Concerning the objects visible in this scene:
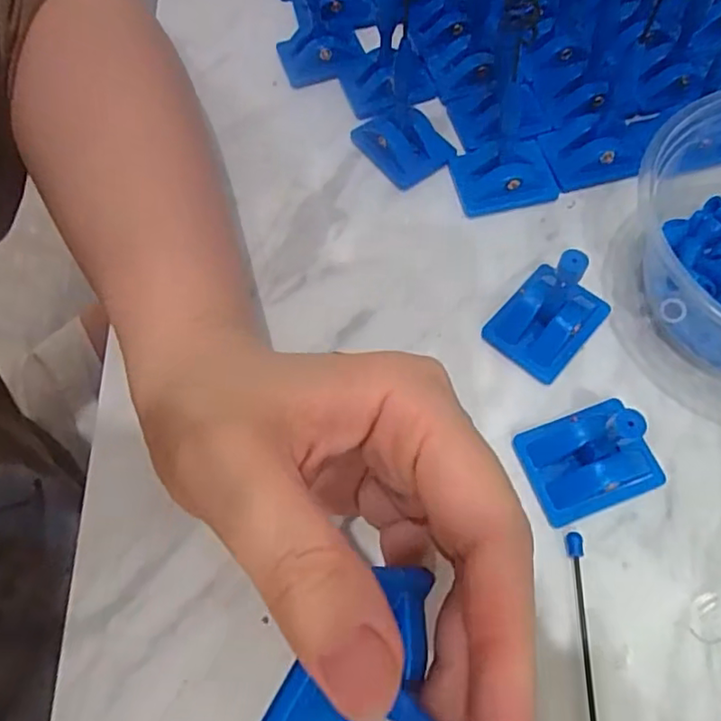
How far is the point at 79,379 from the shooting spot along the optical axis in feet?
1.468

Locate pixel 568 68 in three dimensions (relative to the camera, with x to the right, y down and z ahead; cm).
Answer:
(10.5, -14.7, 28.1)

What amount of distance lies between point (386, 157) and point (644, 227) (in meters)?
0.124

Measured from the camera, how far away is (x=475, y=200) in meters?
0.263

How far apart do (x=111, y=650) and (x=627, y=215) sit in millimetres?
264

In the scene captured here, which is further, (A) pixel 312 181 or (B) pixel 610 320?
(A) pixel 312 181

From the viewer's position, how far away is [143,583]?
212mm

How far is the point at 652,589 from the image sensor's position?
7.79 inches

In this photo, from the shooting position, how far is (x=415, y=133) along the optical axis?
0.274 meters

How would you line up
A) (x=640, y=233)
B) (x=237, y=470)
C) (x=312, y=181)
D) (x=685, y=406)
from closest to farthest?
(x=237, y=470)
(x=685, y=406)
(x=640, y=233)
(x=312, y=181)

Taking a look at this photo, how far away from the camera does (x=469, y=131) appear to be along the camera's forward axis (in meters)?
0.280

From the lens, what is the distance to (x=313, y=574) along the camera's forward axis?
11.8cm

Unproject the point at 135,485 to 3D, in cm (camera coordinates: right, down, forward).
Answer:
(-8.3, 4.6, 22.9)

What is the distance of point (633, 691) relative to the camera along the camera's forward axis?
0.612 feet

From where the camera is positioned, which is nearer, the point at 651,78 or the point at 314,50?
the point at 651,78

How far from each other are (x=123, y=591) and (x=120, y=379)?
7.7 centimetres

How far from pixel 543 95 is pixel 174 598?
0.274 m

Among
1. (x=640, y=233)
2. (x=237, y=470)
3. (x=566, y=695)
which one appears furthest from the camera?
(x=640, y=233)

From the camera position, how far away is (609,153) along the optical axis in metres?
0.256

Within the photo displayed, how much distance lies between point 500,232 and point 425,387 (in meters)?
0.136

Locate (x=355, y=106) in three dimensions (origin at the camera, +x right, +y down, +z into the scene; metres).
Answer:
(-0.002, -0.132, 0.296)

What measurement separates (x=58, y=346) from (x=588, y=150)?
408 mm

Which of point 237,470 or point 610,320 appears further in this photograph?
point 610,320
